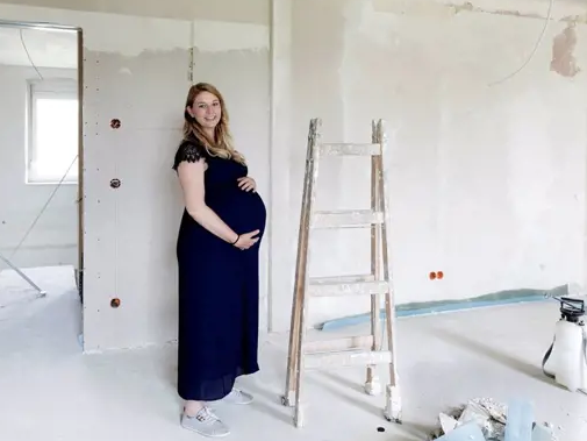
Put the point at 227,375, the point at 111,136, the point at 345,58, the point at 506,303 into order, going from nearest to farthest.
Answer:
the point at 227,375 < the point at 111,136 < the point at 345,58 < the point at 506,303

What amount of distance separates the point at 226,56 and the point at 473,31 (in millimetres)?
2003

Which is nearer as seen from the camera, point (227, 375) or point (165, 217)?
point (227, 375)

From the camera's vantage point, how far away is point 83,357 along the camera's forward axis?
3.39m

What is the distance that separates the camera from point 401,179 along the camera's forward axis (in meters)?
4.37

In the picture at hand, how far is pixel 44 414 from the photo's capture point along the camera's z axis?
8.61ft

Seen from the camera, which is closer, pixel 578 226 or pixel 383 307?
pixel 383 307

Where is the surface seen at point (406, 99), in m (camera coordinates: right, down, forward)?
(0.81, -0.87, 4.33)

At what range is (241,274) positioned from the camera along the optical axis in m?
2.57

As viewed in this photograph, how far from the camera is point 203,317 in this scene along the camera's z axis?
2.46 meters

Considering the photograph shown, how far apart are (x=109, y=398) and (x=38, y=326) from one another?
4.65ft

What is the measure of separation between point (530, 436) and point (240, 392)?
1.31 meters

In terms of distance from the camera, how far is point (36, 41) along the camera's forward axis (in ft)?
19.9

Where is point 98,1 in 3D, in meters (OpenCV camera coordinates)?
(-1.12, -1.25, 3.33)

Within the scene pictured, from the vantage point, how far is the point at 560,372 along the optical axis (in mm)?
3095

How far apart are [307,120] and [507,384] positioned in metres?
2.01

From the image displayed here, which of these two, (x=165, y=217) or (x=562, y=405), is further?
(x=165, y=217)

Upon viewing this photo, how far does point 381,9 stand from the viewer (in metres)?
4.19

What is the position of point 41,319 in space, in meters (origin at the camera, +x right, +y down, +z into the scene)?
(-1.79, 0.70, 4.13)

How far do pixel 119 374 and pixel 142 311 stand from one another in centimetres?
53

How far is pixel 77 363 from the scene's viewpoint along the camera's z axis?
10.8 feet

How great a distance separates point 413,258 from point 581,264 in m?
1.71

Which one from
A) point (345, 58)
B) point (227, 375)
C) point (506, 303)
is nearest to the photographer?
point (227, 375)
